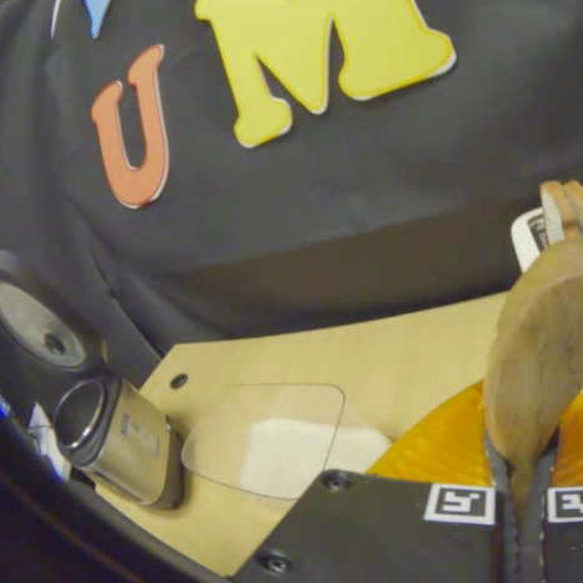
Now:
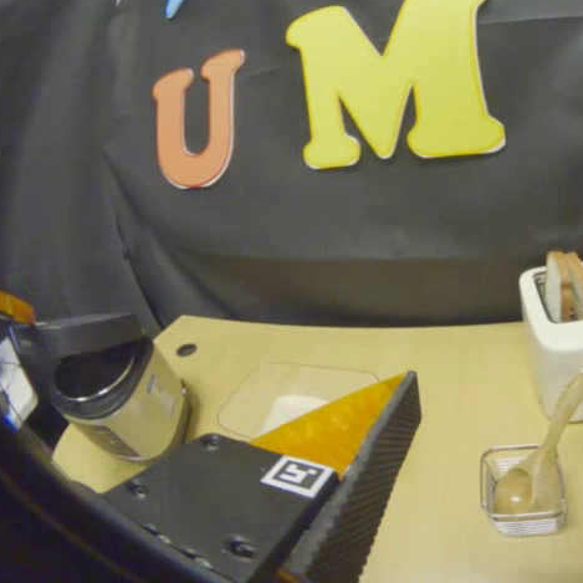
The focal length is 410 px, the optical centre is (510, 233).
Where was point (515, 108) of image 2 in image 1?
[460, 15]
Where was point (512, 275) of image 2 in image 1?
[503, 226]
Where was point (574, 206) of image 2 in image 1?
[564, 121]
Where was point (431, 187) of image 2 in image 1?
[381, 134]
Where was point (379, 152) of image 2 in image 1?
[312, 107]
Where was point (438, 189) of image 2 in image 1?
[389, 136]
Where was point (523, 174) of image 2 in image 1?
[489, 93]
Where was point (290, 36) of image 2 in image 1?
[198, 10]
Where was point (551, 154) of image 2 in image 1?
[519, 57]
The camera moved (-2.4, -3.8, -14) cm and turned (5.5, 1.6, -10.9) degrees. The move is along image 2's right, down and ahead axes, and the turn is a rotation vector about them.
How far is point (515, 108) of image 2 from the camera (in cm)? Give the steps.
Same point in image 1: (460, 15)
Lens distortion: too large to triangulate
Depth by eye ≈ 54.9 cm
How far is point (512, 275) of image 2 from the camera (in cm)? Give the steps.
Same point in image 1: (503, 226)
Lens distortion: too large to triangulate
Depth by eye ≈ 66.2 cm
